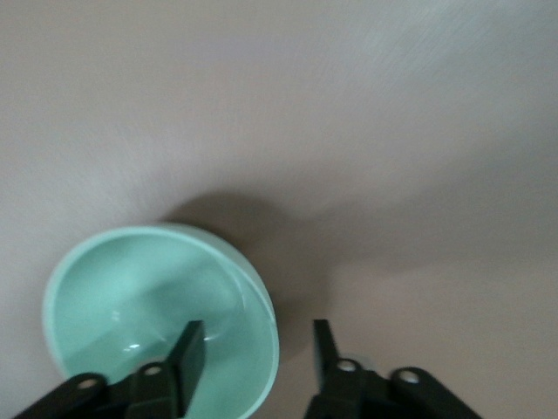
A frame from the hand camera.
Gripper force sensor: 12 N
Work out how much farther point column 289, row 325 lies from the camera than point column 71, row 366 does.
0.065 m
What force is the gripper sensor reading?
12 N
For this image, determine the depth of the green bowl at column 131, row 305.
0.206 m
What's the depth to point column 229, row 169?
0.213 m
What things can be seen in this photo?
A mint green bowl and two black gripper fingers over a plain greyish surface.
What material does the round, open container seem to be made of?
Plastic
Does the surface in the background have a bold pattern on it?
No, it looks plain and smooth, with only soft shading and shadows.
